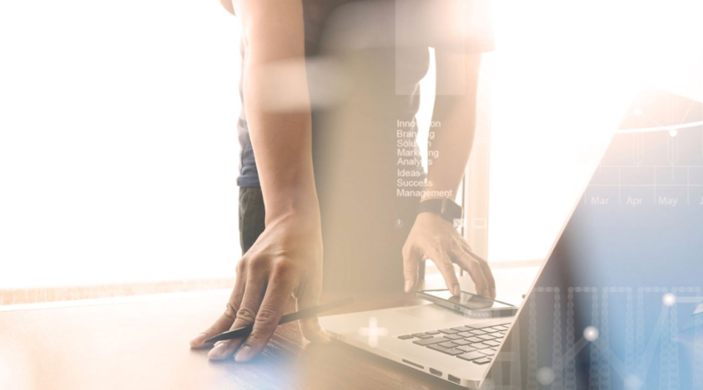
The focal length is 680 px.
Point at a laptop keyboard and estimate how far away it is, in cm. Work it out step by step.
Location: (463, 340)
Edge pixels: (398, 337), (500, 342)
Span in pixels = √((500 - 398)² + (342 - 337)²) = 102 px
True span ≈ 9.5 cm
Depth = focal length · true span / span in pixels = 680 · 9.5 / 102 = 63.3 cm
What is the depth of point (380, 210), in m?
1.093
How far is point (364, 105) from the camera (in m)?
1.068
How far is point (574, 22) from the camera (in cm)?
128.3
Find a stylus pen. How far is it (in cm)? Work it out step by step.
Location: (283, 319)
Edge pixels: (205, 342), (351, 300)
Span in pixels = √((351 - 205)² + (342 - 300)²) = 152 px
True span ≈ 15.0 cm
Depth = focal length · true span / span in pixels = 680 · 15.0 / 152 = 67.1 cm
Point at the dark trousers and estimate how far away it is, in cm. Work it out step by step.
Location: (250, 216)
Edge pixels: (245, 253), (252, 187)
Span in pixels = √((252 - 245)² + (253 - 187)²) = 66 px
True span ≈ 10.4 cm
Depth = focal length · true span / span in pixels = 680 · 10.4 / 66 = 107.2 cm
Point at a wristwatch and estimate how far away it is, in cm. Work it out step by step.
Location: (441, 208)
Edge pixels: (419, 204), (463, 212)
Span in pixels = √((463 - 419)² + (212 - 204)²) = 45 px
True span ≈ 6.5 cm
Depth = focal length · true span / span in pixels = 680 · 6.5 / 45 = 98.2 cm
